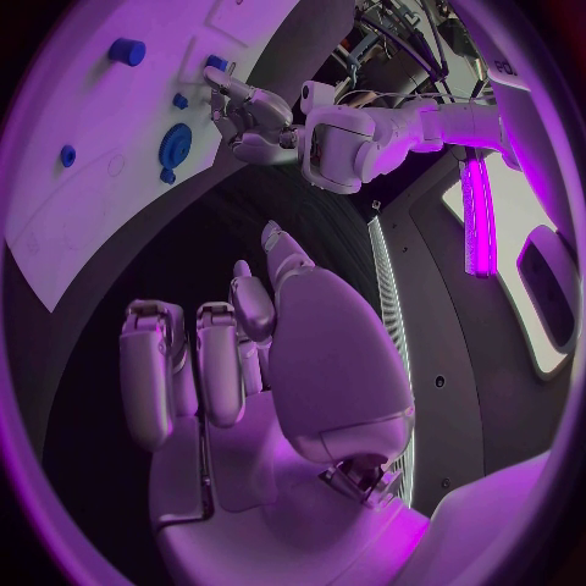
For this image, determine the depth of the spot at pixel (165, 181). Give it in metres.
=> It's roughly 0.198 m from the lens.
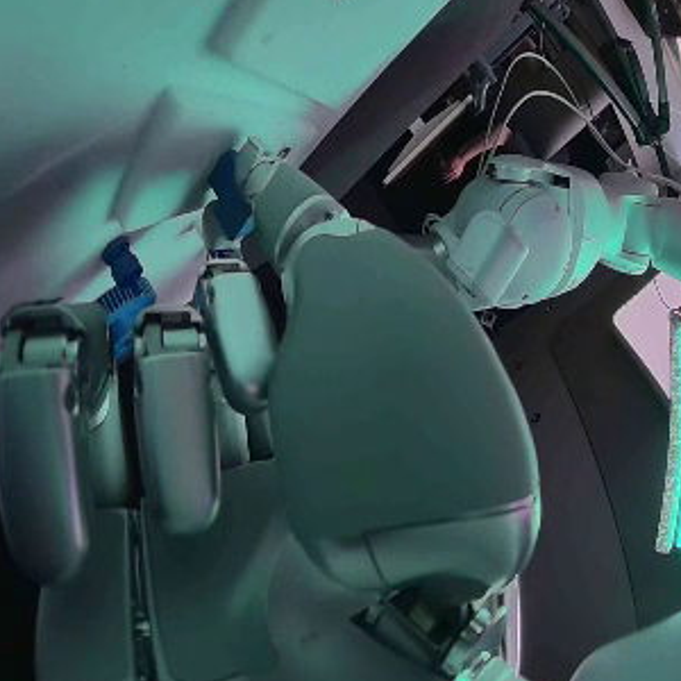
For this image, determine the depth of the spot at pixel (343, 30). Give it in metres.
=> It's roughly 0.097 m from the lens.
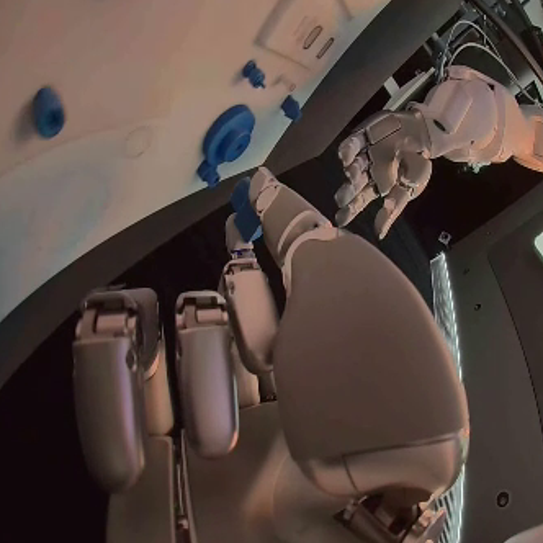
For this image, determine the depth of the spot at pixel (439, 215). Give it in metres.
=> It's roughly 2.424 m from the lens.
